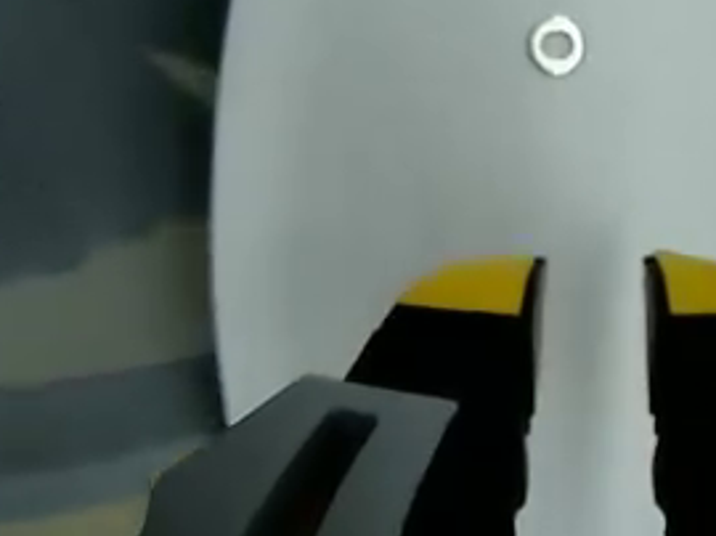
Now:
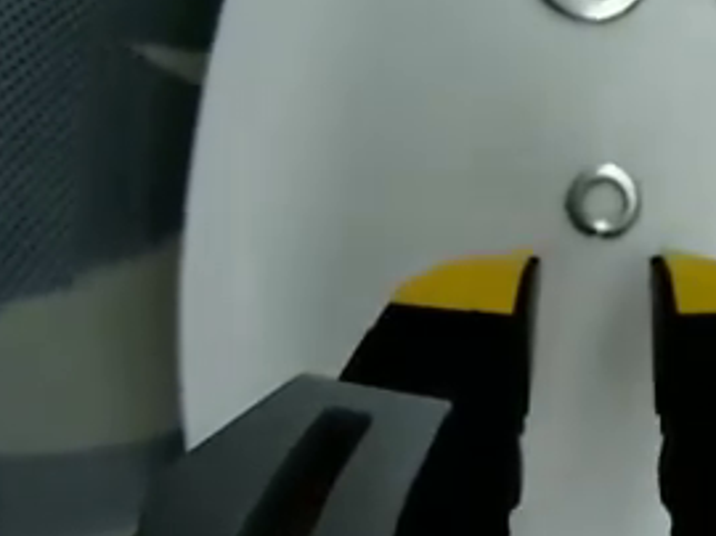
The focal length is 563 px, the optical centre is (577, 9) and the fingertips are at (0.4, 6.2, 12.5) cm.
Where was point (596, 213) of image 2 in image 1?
[549, 56]
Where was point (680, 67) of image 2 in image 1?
out of view
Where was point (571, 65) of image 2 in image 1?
out of view
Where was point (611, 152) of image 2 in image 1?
[556, 12]
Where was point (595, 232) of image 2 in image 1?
[553, 84]
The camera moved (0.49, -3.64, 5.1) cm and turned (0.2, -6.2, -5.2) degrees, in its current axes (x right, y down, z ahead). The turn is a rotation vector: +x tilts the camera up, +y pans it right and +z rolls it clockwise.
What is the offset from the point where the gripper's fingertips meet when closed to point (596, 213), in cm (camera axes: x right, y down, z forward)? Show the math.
Same point in image 1: (549, 56)
Lens distortion: small
With the camera's turn undone = (549, 56) rotated by (-0.2, 6.2, 5.2) degrees = (606, 58)
Disparity in y = 58 - 213 = -155 px
Pixels from centre = 58 - 9 = 49 px
Depth = (focal length * move down - pixels from centre * move ahead) / disparity = (563 * (-3.64) - 49 * 5.1) / (-155) = (-2049.32 - 249.9) / (-155) = -2299.22 / (-155) = 14.8 cm
Right of the camera ~ 0.5 cm
Down from the camera ~ 5.6 cm
From the fingertips = (right, down, depth) - fingertips = (0.5, 5.6, 14.8) - (0.4, 6.2, 12.5) = (0.1, -0.6, 2.3) cm
Between the fingers? no
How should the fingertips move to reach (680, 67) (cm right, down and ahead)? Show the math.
Same point in image 1: out of view, so can't triangulate
Depth ~ 15.1 cm
Right of the camera = (x - centre x) * depth / focal length = (680 - 577) * 15.1 / 563 = 2.8 cm
Down from the camera = (y - centre y) * depth / focal length = (67 - 9) * 15.1 / 563 = 1.6 cm
From the fingertips = (right, down, depth) - fingertips = (2.8, 1.6, 15.1) - (0.4, 6.2, 12.5) = (2.4, -4.6, 2.6) cm
Between the fingers? no
